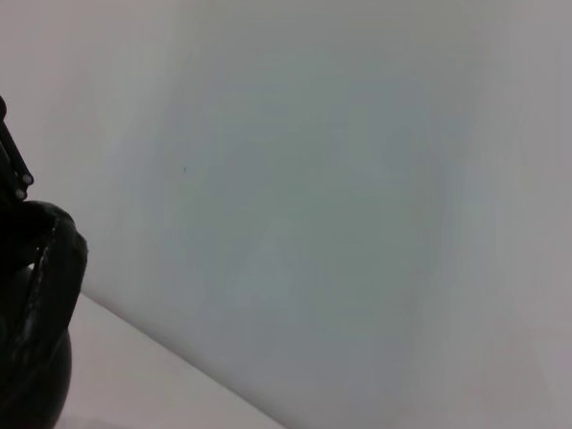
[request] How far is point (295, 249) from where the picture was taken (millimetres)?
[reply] 407
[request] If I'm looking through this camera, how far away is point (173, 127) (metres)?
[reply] 0.465
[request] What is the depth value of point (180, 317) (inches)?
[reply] 19.5
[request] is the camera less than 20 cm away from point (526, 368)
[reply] no
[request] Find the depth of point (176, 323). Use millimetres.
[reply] 501
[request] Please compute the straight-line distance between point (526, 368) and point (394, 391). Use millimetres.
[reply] 87
